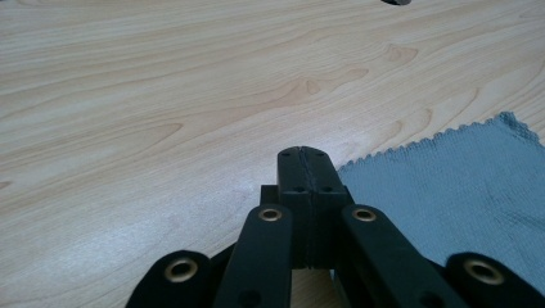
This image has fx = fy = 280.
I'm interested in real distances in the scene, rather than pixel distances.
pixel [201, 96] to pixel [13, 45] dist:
15 centimetres
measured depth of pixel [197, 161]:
18 centimetres
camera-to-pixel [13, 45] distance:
21 centimetres
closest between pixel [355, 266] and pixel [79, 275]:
pixel [355, 266]
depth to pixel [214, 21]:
25 centimetres
